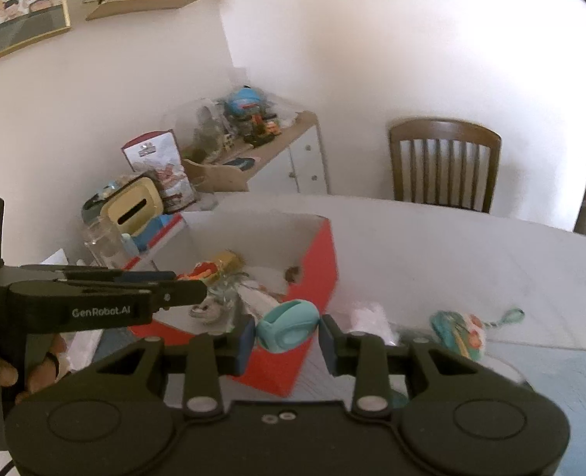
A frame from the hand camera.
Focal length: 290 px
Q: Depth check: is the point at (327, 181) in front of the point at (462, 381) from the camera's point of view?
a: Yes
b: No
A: b
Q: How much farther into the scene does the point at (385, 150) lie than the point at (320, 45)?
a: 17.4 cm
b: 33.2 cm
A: a
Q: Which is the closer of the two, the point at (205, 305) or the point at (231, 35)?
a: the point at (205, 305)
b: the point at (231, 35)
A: a
